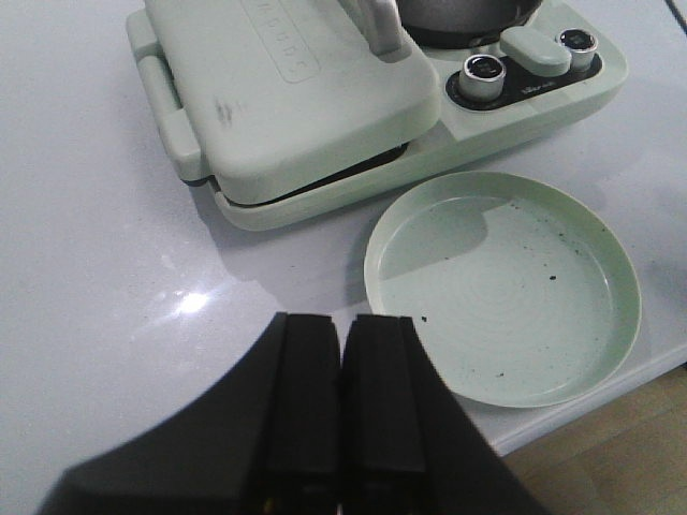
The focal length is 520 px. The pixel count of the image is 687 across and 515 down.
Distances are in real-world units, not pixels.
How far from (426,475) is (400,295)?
1.007 feet

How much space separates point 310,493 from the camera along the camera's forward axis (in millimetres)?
73

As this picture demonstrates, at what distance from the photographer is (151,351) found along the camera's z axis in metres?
0.361

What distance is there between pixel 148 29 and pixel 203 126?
130 mm

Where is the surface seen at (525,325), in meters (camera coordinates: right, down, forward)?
(0.123, 0.063, 0.360)

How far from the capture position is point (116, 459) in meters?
0.065

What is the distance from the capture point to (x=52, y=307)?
1.250 feet

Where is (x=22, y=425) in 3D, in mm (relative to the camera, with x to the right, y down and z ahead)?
(-203, 121, 334)

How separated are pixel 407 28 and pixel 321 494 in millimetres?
424

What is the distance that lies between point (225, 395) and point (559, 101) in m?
0.394

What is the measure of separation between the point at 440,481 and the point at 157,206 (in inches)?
15.86

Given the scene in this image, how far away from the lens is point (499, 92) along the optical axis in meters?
0.402

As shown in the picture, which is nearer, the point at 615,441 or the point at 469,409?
the point at 469,409

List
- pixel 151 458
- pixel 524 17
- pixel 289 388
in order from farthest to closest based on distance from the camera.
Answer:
1. pixel 524 17
2. pixel 289 388
3. pixel 151 458

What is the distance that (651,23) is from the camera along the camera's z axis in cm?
55.6

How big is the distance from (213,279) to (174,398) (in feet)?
0.291

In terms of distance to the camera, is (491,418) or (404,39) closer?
(491,418)

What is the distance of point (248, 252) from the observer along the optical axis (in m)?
0.404

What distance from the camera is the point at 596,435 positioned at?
104.5 centimetres

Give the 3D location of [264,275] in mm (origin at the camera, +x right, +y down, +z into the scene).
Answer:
(-60, 31, 393)

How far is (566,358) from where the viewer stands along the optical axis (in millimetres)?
346

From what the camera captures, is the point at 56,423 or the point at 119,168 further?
the point at 119,168

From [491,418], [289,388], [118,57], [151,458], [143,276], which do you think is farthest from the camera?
[118,57]
